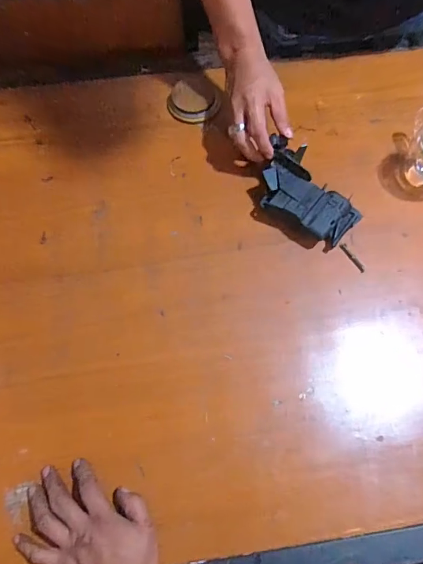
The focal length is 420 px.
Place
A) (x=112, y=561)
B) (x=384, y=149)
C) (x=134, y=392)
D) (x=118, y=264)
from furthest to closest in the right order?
(x=384, y=149) → (x=118, y=264) → (x=134, y=392) → (x=112, y=561)

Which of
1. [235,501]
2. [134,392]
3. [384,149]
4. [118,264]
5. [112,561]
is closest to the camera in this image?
[112,561]

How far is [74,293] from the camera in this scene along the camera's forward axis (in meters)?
0.585

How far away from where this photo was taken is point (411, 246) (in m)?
0.609

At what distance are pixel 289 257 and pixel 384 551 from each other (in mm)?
381

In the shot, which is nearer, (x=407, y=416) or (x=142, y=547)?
(x=142, y=547)

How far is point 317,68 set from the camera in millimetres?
750

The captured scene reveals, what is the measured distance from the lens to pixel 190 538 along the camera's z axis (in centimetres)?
46.8

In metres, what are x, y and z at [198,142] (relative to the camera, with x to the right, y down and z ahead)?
(-0.021, -0.223, 0.675)

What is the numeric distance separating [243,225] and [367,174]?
0.220 m

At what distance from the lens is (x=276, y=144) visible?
2.018 ft

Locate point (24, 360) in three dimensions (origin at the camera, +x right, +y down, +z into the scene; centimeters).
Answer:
(-24.7, 10.4, 56.0)

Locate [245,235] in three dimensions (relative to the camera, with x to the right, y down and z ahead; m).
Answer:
(0.050, -0.069, 0.612)

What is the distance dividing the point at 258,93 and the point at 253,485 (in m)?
0.508

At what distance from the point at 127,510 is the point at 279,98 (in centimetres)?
57.3

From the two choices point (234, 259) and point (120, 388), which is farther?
point (234, 259)

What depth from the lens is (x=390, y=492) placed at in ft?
1.580

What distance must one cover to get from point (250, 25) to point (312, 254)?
1.100 feet

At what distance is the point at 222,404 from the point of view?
0.522 metres

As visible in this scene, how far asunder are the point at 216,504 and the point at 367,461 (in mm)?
192

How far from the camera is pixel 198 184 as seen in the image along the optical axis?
644 millimetres

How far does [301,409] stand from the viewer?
20.46 inches

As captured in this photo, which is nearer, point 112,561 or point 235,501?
point 112,561
